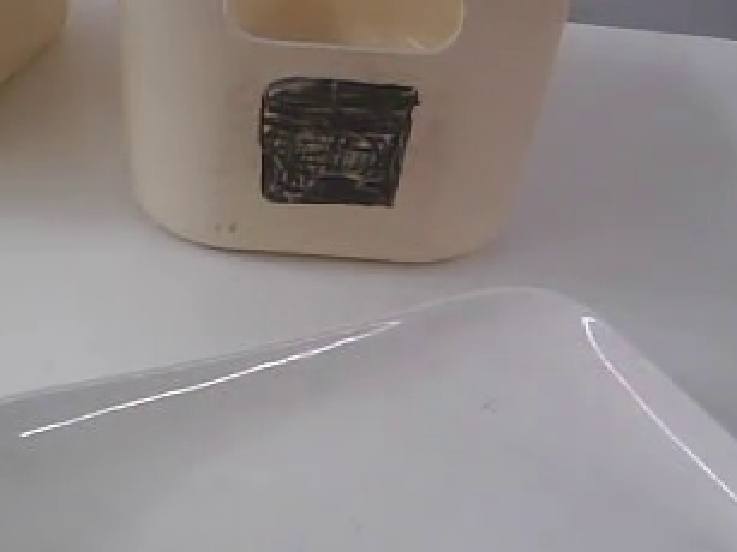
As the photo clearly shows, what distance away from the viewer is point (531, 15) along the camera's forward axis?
40.7 centimetres

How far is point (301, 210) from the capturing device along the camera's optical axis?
45.8cm

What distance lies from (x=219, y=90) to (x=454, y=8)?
91 mm

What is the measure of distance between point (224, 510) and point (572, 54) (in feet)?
1.412

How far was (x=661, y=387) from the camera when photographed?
16.12 inches

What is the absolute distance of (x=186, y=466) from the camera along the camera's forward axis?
1.195 feet

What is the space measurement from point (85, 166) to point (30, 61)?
12.3cm

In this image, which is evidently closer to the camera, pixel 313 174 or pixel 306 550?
pixel 306 550

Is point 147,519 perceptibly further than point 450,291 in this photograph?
No

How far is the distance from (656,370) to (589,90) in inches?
10.93

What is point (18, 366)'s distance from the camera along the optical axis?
0.401m

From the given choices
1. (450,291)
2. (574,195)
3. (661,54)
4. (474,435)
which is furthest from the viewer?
(661,54)

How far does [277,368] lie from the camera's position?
1.345 ft

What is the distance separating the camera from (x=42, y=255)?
0.462 meters

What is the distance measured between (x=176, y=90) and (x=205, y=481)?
0.488 feet

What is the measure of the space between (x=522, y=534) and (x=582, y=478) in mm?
34

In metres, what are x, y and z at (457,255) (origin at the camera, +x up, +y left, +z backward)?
(0.008, -0.036, -0.489)

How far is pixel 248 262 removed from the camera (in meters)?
0.473

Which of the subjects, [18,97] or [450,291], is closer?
[450,291]

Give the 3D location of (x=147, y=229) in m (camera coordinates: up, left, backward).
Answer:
(0.020, 0.092, -0.488)

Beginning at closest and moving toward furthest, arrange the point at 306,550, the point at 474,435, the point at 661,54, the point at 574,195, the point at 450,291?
1. the point at 306,550
2. the point at 474,435
3. the point at 450,291
4. the point at 574,195
5. the point at 661,54

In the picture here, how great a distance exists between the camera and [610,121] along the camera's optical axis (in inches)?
24.49

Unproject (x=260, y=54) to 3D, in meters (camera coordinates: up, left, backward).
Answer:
(0.077, 0.037, -0.411)
